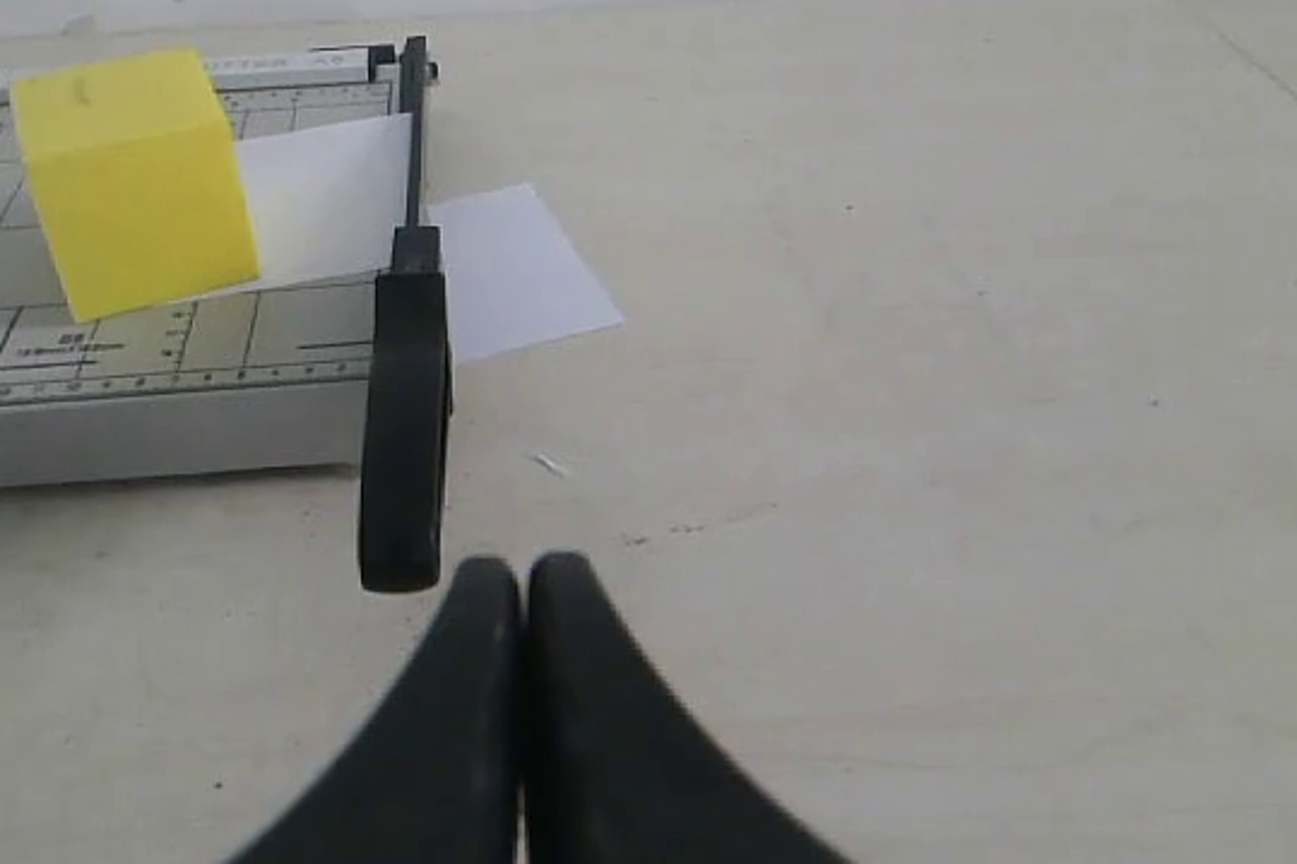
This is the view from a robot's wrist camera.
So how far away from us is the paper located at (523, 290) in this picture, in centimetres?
45.3 centimetres or so.
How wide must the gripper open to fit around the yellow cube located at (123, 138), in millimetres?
Just about 59 millimetres.
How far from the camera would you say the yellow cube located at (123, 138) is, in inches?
Approximately 14.0 inches.
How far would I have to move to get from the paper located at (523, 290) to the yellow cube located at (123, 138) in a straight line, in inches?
Estimated: 6.3 inches.
